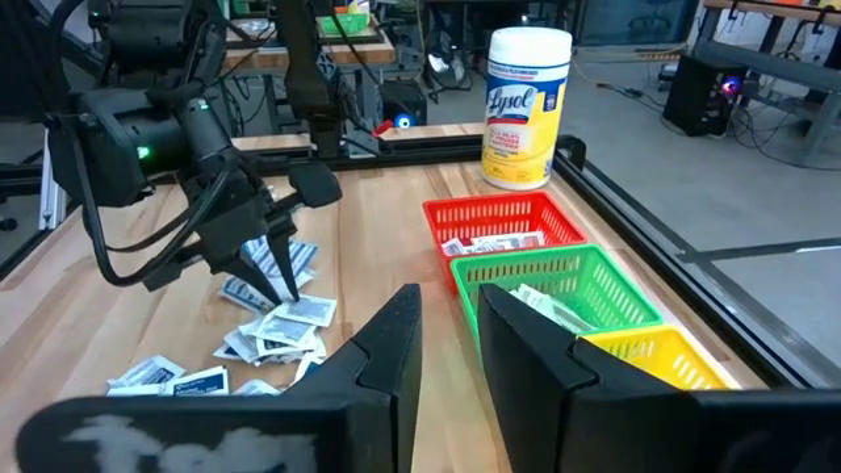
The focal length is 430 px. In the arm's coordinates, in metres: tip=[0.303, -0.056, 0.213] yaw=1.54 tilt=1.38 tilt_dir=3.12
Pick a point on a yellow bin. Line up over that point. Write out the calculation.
Yellow bin: at (655, 348)
Spot straight below the gripper: below the image
Offset right in the image ~ 0.169 m
Offset up in the image ~ 0.157 m
Image right, in the arm's axes = (cos(yaw), sin(yaw)) = (cos(1.54), sin(1.54)) = (0.031, 1.000)
Image up, in the arm's axes = (-sin(yaw), cos(yaw)) = (-1.000, 0.031)
Move = offset right * image right + offset up * image up = 0.169 * (0.031, 1.000) + 0.157 * (-1.000, 0.031) = (-0.152, 0.174) m
Goal = tip + move = (0.303, -0.056) + (-0.152, 0.174) = (0.151, 0.118) m
Length of the move = sqrt((-0.152)**2 + 0.174**2) = 0.231 m
Lined up already (within 0.02 m)? 0.231 >= 0.02, so no
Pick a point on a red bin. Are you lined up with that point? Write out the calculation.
Red bin: at (515, 212)
Spot straight below the gripper: below the image
Offset right in the image ~ 0.099 m
Offset up in the image ~ 0.378 m
Image right, in the arm's axes = (cos(yaw), sin(yaw)) = (cos(1.54), sin(1.54)) = (0.031, 1.000)
Image up, in the arm's axes = (-sin(yaw), cos(yaw)) = (-1.000, 0.031)
Move = offset right * image right + offset up * image up = 0.099 * (0.031, 1.000) + 0.378 * (-1.000, 0.031) = (-0.375, 0.111) m
Goal = tip + move = (0.303, -0.056) + (-0.375, 0.111) = (-0.072, 0.055) m
Length of the move = sqrt((-0.375)**2 + 0.111**2) = 0.391 m
Lined up (within 0.02 m)? 0.391 >= 0.02, so no
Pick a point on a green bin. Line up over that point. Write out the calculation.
Green bin: at (573, 273)
Spot straight below the gripper: below the image
Offset right in the image ~ 0.139 m
Offset up in the image ~ 0.267 m
Image right, in the arm's axes = (cos(yaw), sin(yaw)) = (cos(1.54), sin(1.54)) = (0.031, 1.000)
Image up, in the arm's axes = (-sin(yaw), cos(yaw)) = (-1.000, 0.031)
Move = offset right * image right + offset up * image up = 0.139 * (0.031, 1.000) + 0.267 * (-1.000, 0.031) = (-0.263, 0.147) m
Goal = tip + move = (0.303, -0.056) + (-0.263, 0.147) = (0.040, 0.091) m
Length of the move = sqrt((-0.263)**2 + 0.147**2) = 0.301 m
Lined up already (within 0.02 m)? 0.301 >= 0.02, so no
